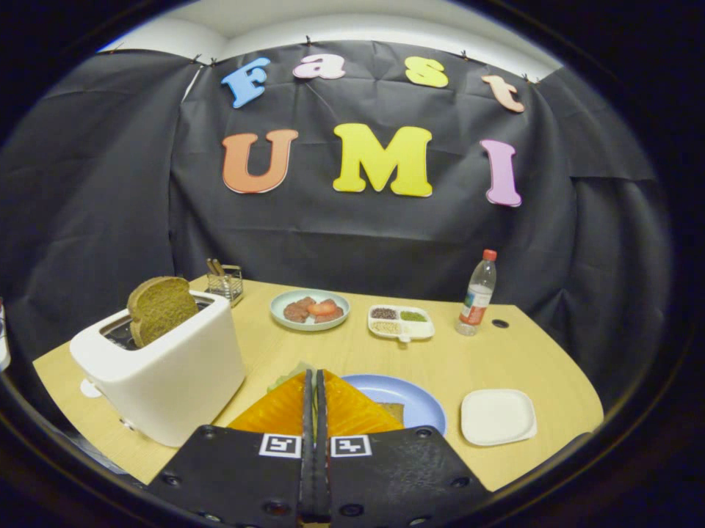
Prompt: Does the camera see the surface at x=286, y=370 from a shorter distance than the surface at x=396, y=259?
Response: Yep.

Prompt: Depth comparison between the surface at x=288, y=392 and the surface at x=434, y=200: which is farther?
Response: The surface at x=434, y=200.

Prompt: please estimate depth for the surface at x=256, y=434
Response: Approx. 57 mm.

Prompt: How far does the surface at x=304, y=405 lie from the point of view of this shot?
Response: Approx. 91 mm.

